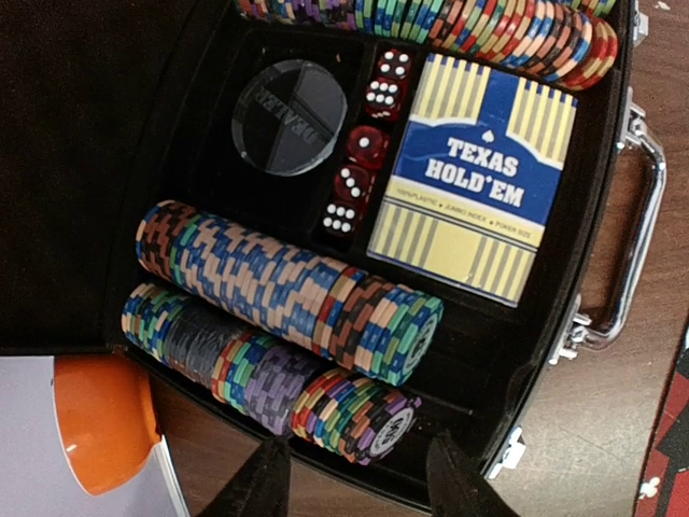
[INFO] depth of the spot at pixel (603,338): 13.1 cm
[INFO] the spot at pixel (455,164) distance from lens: 13.4 cm
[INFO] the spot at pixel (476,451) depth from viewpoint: 13.2 cm
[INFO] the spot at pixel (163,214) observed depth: 15.6 cm
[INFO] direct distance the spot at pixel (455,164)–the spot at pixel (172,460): 26.3 cm
